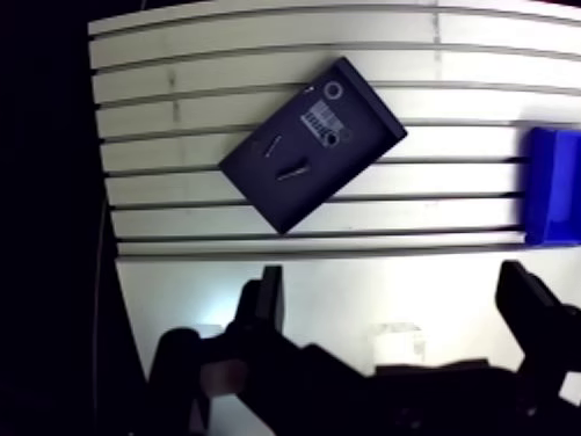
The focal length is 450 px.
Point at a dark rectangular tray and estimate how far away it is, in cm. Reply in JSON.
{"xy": [367, 114], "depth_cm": 55.1}
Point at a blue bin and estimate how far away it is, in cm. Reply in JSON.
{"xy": [568, 186], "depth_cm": 57.2}
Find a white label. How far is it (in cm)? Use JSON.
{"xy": [327, 115], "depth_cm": 55.2}
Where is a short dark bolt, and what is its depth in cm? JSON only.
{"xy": [293, 174], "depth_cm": 56.8}
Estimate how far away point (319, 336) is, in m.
0.65
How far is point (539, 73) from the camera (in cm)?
52.5
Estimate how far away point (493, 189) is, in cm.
58.1
